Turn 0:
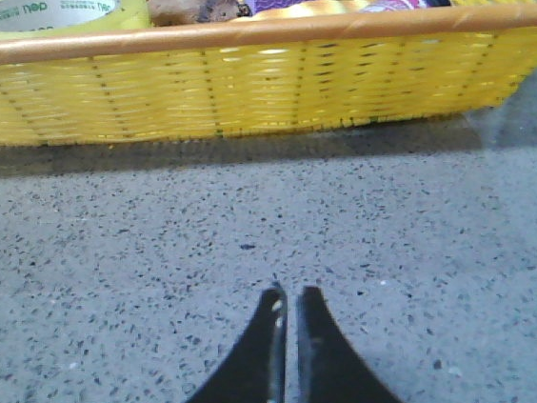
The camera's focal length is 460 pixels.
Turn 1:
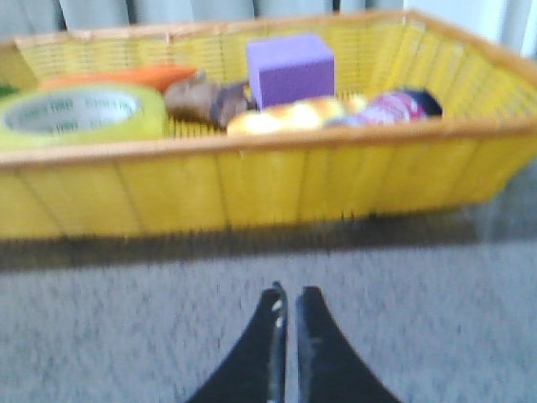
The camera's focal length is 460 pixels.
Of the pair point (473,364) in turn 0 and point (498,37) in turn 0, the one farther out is point (498,37) in turn 0.
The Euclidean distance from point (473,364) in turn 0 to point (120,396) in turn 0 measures 11 centimeters.
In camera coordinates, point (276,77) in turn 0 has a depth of 21 centimeters.
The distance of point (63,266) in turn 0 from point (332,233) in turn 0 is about 11 centimeters.
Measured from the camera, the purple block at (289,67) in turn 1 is 34 centimeters away.
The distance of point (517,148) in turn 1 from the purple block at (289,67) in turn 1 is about 18 centimeters.
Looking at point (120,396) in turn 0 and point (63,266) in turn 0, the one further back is point (63,266) in turn 0.
